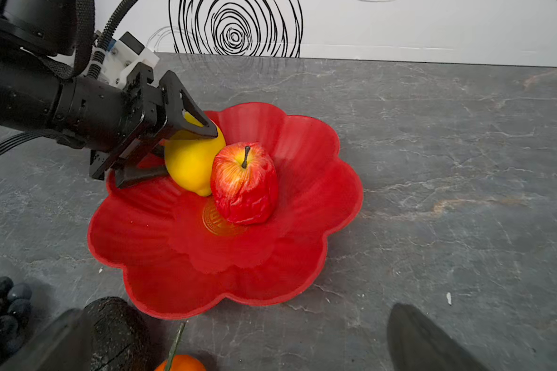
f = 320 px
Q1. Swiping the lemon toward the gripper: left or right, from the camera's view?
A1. right

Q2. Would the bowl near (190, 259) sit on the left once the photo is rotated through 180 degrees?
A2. no

